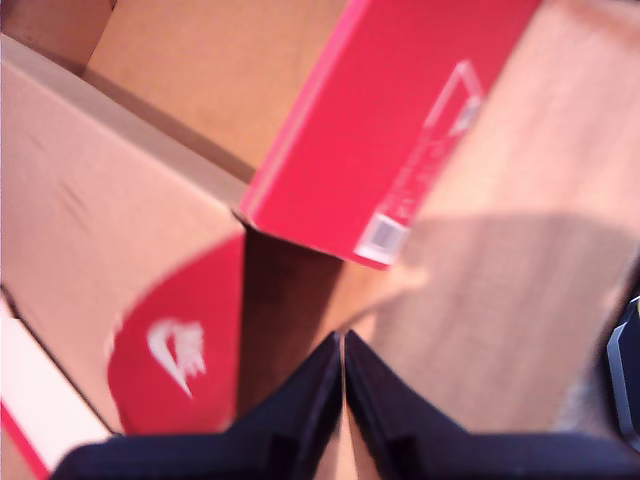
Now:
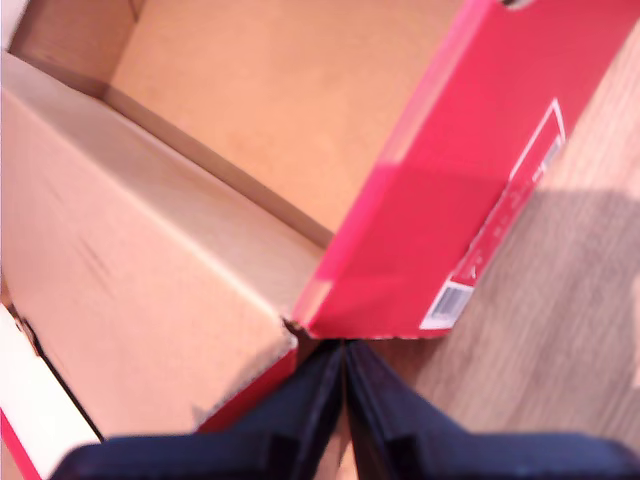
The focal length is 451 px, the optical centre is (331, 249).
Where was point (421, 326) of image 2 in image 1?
[358, 252]
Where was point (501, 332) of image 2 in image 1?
[433, 268]
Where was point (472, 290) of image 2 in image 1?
[408, 231]
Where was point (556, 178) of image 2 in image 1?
[478, 133]
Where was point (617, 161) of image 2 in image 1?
[527, 116]
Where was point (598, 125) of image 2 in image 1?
[512, 86]
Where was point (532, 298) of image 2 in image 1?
[459, 237]
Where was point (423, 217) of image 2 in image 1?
[348, 146]
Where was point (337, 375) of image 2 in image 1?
on the gripper
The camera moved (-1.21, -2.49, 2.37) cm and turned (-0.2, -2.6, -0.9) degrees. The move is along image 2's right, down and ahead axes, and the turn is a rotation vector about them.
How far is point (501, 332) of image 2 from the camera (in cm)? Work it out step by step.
Same point in image 1: (433, 268)
Lens distortion: small
Corrected for the turn = (433, 268) rotated by (0.2, 2.6, 0.9) degrees = (454, 268)
Shift in y = 268 - 332 = -64 px
Pixels from centre = 268 - 249 = 19 px
Depth = (focal length · move down - pixels from centre · move ahead) / shift = (451 · (-2.49) - 19 · 2.37) / (-64) = (-1122.99 - 45.03) / (-64) = -1168.02 / (-64) = 18.3 cm
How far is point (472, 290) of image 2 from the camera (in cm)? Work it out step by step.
Same point in image 1: (408, 231)
Lens distortion: small
Corrected for the turn = (408, 231) rotated by (0.2, 2.6, 0.9) degrees = (430, 231)
Shift in y = 231 - 290 = -59 px
Pixels from centre = 231 - 249 = -18 px
Depth = (focal length · move down - pixels from centre · move ahead) / shift = (451 · (-2.49) - (-18) · 2.37) / (-59) = (-1122.99 - (-42.66)) / (-59) = -1080.33 / (-59) = 18.3 cm
